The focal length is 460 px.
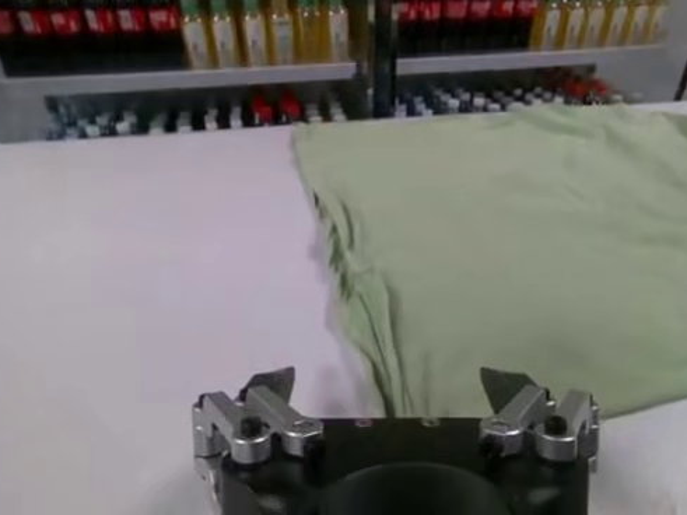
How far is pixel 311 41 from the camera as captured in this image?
4.079 feet

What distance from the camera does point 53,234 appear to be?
0.40 m

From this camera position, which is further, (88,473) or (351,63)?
(351,63)

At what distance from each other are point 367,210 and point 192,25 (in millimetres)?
992

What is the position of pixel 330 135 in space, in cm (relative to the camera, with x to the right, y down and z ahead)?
(-1.5, -15.4, 58.6)

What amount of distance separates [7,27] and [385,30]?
88.8cm

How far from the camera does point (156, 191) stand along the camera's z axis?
1.518 feet

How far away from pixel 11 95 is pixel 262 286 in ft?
3.96

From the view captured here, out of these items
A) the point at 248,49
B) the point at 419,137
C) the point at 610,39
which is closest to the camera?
the point at 419,137

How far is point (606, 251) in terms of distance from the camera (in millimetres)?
369

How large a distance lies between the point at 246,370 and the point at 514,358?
159mm

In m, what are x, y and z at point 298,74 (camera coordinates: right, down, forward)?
(-0.119, -0.488, 1.247)

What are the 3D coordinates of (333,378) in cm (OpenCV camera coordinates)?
(-0.5, 7.0, 26.7)

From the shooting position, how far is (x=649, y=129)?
1.978ft

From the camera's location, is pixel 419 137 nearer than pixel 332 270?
No

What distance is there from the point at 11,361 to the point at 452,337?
26.8cm

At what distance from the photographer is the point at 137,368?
0.904ft

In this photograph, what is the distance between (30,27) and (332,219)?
3.678 ft

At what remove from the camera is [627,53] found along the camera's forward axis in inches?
54.37

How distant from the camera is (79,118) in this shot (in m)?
1.35

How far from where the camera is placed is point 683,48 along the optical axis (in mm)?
1384

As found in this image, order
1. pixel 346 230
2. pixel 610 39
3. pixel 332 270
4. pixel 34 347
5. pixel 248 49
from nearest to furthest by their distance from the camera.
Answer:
1. pixel 34 347
2. pixel 332 270
3. pixel 346 230
4. pixel 248 49
5. pixel 610 39

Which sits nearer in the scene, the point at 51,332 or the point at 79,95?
the point at 51,332
